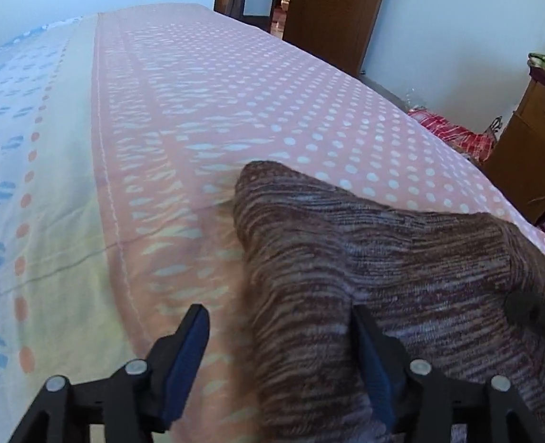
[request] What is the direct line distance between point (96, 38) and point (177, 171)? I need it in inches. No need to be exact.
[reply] roughly 21 in
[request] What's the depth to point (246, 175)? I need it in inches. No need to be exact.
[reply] Around 7 in.
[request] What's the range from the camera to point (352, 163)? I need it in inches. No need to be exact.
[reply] I'd estimate 9 in.
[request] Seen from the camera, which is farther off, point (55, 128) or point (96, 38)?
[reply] Point (96, 38), by depth.
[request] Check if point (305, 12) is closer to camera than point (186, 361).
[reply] No
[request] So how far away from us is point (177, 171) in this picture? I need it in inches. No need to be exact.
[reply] Roughly 8 in from the viewpoint.
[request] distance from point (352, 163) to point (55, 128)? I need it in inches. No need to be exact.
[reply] 11 in
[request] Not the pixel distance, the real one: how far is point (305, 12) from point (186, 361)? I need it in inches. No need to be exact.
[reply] About 106 in, straight-line.
